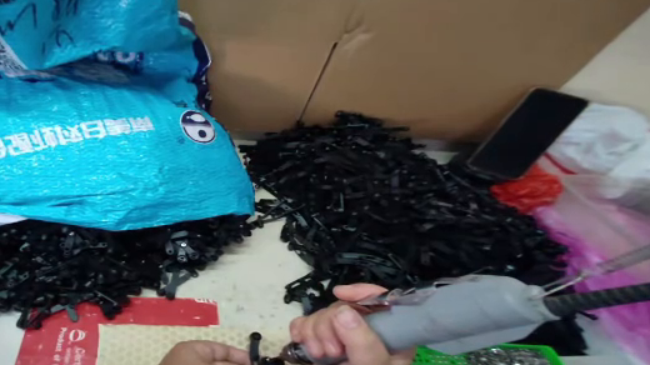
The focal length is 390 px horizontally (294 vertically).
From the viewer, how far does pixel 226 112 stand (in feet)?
2.022

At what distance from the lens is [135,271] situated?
1.221ft

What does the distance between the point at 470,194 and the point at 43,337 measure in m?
0.554

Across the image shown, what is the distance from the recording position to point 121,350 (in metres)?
0.326

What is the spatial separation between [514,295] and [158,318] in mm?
325

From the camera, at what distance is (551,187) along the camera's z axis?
0.727 metres

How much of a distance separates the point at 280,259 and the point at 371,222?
0.130m

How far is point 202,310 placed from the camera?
1.368 ft

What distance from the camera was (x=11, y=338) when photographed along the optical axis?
0.302 metres

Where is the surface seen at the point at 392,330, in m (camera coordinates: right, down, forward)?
(0.040, 0.125, 0.270)

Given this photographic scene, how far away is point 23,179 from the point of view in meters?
0.314

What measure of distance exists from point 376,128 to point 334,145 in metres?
0.083

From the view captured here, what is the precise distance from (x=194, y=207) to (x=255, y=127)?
298 mm

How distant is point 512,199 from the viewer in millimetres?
713

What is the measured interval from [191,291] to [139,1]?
0.391 meters

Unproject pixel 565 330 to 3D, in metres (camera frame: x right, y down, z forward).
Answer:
(0.254, 0.225, 0.553)

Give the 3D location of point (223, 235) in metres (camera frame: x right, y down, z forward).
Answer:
(-0.117, 0.084, 0.456)

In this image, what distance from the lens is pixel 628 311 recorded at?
0.545m
